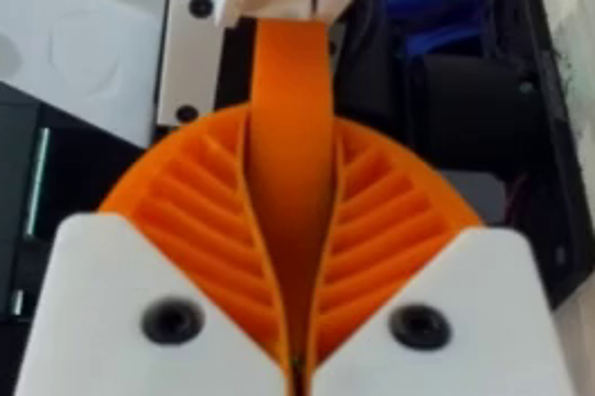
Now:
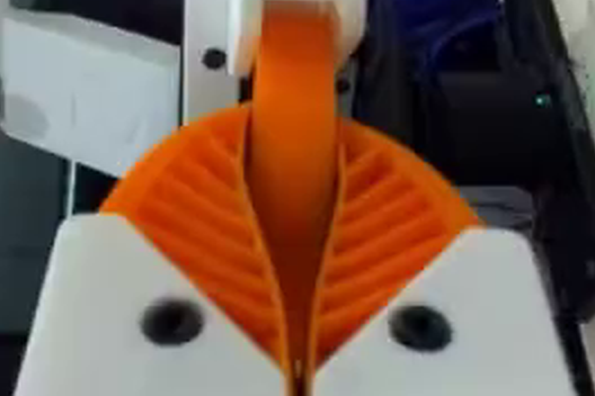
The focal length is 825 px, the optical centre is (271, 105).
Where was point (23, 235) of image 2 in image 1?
out of view
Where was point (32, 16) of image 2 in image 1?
out of view
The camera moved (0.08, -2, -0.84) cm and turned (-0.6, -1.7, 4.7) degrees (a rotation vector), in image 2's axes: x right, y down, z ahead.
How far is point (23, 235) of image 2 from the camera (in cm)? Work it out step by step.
Same point in image 1: out of view, so can't triangulate
Depth ≈ 341.1 cm
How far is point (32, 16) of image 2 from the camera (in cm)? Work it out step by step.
Same point in image 1: out of view, so can't triangulate
Depth ≈ 33.1 cm
